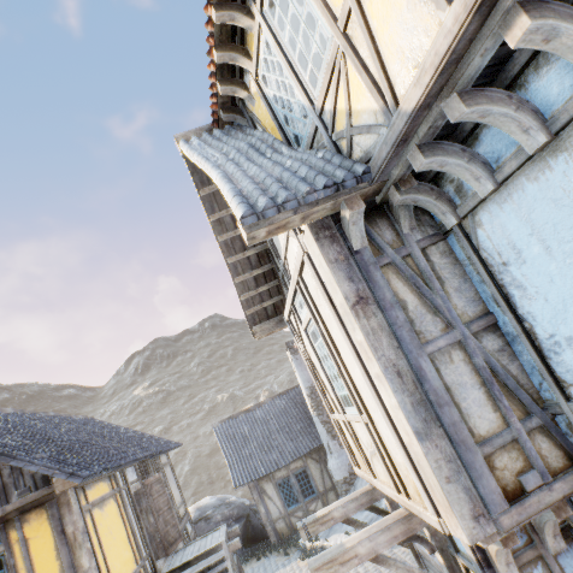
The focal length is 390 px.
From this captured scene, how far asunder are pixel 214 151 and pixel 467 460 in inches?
179

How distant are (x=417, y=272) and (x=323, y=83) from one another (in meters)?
1.93

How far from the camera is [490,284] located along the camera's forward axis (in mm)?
3323

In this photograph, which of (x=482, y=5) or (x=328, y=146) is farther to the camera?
(x=328, y=146)

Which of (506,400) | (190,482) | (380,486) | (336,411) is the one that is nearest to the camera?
(506,400)

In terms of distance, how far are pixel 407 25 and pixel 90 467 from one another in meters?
8.04

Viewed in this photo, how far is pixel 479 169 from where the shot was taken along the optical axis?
2.93m

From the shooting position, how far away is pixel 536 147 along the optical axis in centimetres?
249

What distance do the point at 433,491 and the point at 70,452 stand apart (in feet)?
25.4

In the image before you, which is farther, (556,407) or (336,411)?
(336,411)

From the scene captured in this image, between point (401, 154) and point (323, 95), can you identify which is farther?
point (323, 95)

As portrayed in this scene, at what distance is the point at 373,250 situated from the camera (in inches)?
142

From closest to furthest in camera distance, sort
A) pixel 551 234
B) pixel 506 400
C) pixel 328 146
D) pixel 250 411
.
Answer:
pixel 551 234 → pixel 506 400 → pixel 328 146 → pixel 250 411

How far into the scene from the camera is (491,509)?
9.63 feet

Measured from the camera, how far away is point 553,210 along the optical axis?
2625 mm

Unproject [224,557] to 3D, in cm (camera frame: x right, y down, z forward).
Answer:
(-160, 706, 975)

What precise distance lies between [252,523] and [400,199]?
19678mm

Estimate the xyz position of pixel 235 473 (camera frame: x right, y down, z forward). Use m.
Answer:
(-2.34, 8.63, 17.42)

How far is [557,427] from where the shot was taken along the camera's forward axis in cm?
316

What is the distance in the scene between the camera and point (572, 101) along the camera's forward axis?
89.2 inches

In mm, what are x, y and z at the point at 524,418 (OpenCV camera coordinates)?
(2019, 1121, 3206)

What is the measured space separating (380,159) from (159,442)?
16284 millimetres

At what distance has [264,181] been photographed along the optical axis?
3.65m
